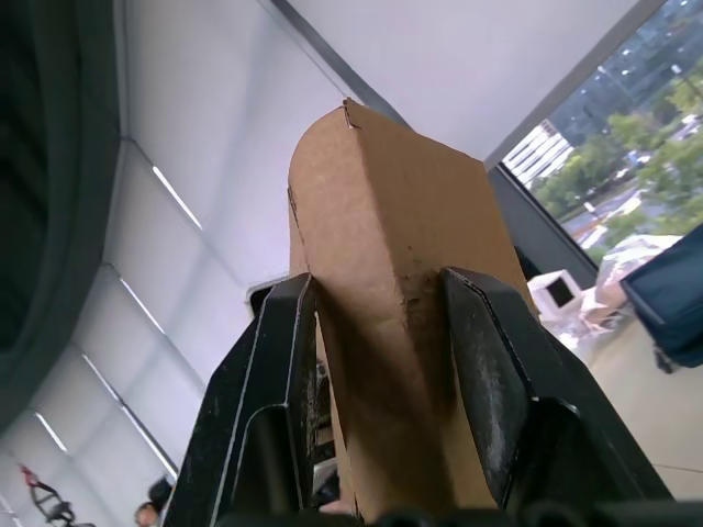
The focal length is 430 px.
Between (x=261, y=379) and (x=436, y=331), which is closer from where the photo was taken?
(x=261, y=379)

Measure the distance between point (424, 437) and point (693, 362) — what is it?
0.473m

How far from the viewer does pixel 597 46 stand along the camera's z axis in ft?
2.572

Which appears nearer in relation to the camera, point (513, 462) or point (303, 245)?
point (513, 462)

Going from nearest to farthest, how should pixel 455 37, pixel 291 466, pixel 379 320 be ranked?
pixel 291 466, pixel 379 320, pixel 455 37

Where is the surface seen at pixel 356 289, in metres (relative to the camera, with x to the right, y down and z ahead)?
(0.001, 0.006, 0.091)

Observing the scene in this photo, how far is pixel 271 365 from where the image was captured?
0.065 m

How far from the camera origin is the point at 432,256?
0.102 meters

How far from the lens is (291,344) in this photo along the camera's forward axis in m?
0.068

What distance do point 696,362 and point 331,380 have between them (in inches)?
18.86

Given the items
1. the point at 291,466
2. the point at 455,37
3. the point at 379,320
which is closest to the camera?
the point at 291,466

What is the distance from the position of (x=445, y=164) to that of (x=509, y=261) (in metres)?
0.044

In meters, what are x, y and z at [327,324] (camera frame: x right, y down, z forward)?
(-0.005, 0.014, 0.094)

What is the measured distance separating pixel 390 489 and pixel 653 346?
1.790ft

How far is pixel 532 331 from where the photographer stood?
6.8 centimetres

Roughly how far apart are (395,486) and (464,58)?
3.406 ft

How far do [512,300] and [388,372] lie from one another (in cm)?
2.8

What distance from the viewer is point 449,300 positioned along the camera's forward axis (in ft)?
0.298

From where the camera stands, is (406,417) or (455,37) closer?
(406,417)

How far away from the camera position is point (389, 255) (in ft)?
0.289

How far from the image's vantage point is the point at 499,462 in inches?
2.65

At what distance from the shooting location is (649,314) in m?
0.470

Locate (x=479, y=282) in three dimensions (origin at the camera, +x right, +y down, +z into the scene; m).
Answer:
(0.025, 0.004, 0.082)
